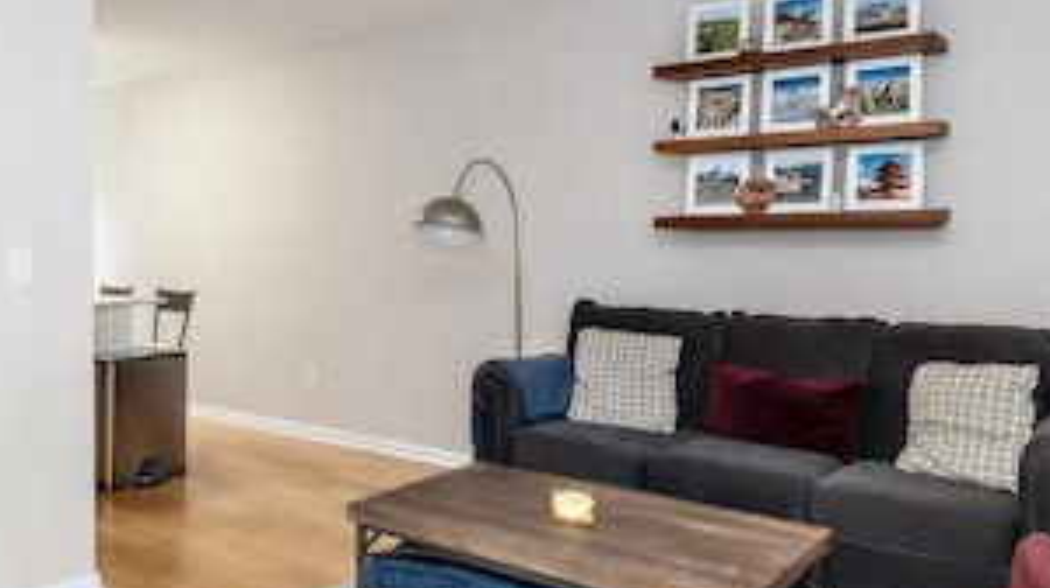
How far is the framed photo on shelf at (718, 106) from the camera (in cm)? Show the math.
Edges: (686, 106), (751, 106)
Actual size ≈ 27.8 cm
Size in pixels = 751 - 686 = 65 px
Focal length ≈ 930 px
Depth = focal length * actual size / size in pixels = 930 * 27.8 / 65 = 397.8 cm
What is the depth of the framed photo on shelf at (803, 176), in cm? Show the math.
Edges: (765, 176), (834, 176)
Actual size ≈ 27.9 cm
Size in pixels = 834 - 765 = 69 px
Depth = focal length * actual size / size in pixels = 930 * 27.9 / 69 = 376.0 cm
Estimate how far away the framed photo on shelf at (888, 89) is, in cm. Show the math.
Edges: (844, 87), (922, 87)
Actual size ≈ 30.1 cm
Size in pixels = 922 - 844 = 78 px
Depth = focal length * actual size / size in pixels = 930 * 30.1 / 78 = 358.9 cm
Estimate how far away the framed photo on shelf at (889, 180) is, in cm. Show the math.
Edges: (844, 177), (924, 177)
Actual size ≈ 30.7 cm
Size in pixels = 924 - 844 = 80 px
Depth = focal length * actual size / size in pixels = 930 * 30.7 / 80 = 356.9 cm
